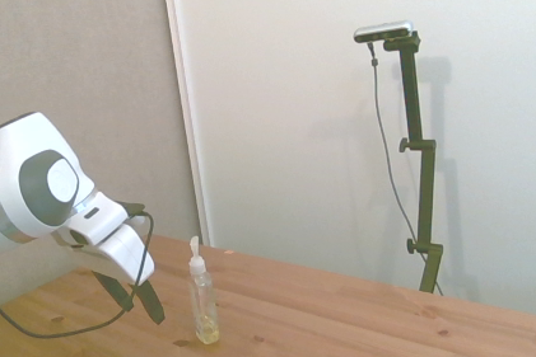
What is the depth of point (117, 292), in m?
0.80
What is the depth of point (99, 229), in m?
0.64
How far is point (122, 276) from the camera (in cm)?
68.6
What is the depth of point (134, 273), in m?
0.66
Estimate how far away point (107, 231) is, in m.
0.64
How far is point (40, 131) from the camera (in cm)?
63.3
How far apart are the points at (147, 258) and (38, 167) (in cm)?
18.1
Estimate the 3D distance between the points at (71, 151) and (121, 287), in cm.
25.2
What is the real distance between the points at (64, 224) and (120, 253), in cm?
8.7
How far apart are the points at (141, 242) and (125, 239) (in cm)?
2.3
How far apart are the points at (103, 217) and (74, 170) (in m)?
0.07
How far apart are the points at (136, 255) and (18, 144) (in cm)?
20.2
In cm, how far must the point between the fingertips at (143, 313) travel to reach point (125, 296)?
4.5
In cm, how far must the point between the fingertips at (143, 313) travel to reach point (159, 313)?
5.1
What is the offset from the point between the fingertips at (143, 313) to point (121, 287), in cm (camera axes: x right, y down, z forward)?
-3.7, -3.5, 1.9
